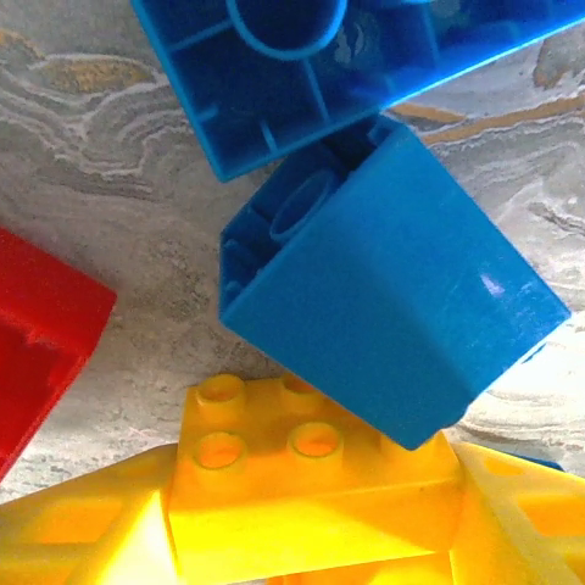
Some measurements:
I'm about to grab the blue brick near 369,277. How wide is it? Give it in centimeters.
Around 3.1 cm.
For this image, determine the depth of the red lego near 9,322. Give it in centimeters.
Around 6.2 cm.
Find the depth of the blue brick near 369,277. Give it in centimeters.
Around 5.9 cm.
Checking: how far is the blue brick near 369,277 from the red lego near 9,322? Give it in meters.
Around 0.047 m.
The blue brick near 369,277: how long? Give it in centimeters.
Around 4.6 cm.
